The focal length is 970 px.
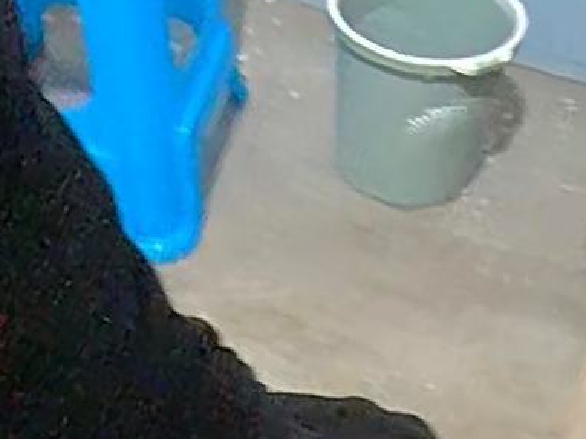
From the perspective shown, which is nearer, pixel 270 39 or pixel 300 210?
pixel 300 210

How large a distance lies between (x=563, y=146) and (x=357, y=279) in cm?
38.1

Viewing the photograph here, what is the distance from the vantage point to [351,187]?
1344 mm

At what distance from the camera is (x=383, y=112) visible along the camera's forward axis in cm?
123.2

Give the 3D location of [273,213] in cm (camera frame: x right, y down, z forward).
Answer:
(-2.7, -0.9, 138.5)

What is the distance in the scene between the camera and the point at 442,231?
4.137 feet

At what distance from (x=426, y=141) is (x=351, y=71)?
13.9cm

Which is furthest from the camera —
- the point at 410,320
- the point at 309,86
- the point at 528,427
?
the point at 309,86

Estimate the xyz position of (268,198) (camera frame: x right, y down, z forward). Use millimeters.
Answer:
(-34, -31, 1402)

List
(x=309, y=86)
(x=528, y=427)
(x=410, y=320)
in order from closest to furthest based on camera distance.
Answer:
1. (x=528, y=427)
2. (x=410, y=320)
3. (x=309, y=86)

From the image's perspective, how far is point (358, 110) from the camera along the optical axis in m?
1.279

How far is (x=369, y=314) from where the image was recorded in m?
1.225

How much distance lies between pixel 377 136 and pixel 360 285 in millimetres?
199

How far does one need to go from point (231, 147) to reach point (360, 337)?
39.5 centimetres

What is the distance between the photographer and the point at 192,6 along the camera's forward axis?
54.37 inches

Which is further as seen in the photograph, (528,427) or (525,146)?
(525,146)

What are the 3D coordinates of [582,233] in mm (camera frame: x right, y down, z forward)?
(385, 19, 1263)

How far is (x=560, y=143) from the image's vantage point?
4.563ft

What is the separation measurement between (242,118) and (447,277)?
0.440 m

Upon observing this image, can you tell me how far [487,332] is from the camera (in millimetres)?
1154

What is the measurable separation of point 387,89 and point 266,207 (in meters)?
0.291

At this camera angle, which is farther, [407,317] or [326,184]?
[326,184]

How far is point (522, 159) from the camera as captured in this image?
1.392m
